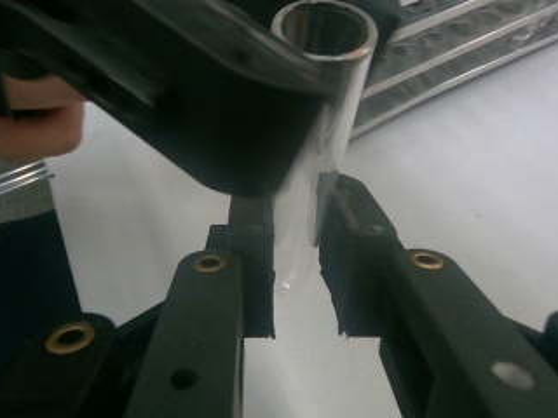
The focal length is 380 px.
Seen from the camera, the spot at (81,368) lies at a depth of 0.052 m.
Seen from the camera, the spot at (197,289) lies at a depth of 0.065 m.
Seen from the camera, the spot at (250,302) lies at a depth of 0.079 m.
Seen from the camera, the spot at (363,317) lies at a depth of 0.082 m.
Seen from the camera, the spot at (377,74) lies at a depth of 0.221 m.
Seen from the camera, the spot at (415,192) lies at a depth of 0.226 m.
